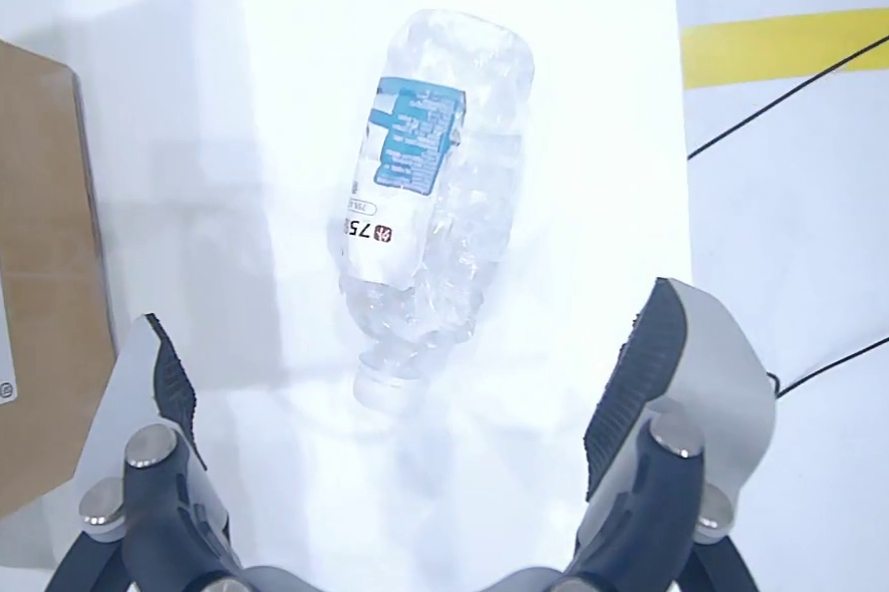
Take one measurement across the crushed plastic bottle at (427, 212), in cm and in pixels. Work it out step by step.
Physical span ≈ 7.3 cm
Endpoints: (351, 196), (510, 231)
Span in the image = √((510 − 351)² + (231 − 196)²) = 163 px
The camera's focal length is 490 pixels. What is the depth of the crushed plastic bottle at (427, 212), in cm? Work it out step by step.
Depth = focal length × physical span ÷ span in the image = 490 × 7.3 ÷ 163 = 21.9 cm
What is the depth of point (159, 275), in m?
0.288
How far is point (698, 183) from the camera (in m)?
0.809
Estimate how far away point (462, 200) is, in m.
0.212
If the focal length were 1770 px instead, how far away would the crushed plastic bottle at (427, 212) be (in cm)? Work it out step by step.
Depth = focal length × physical span ÷ span in the image = 1770 × 7.3 ÷ 163 = 79.3 cm
